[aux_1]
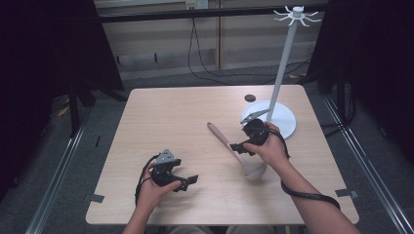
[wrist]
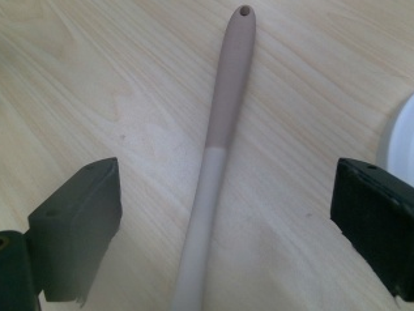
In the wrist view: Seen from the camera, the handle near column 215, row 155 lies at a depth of 6.7 in.
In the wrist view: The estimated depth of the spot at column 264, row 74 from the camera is 8.3 in.
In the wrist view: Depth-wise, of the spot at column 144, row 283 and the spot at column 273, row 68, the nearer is the spot at column 144, row 283.
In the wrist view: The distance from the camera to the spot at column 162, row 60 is 8.6 in.
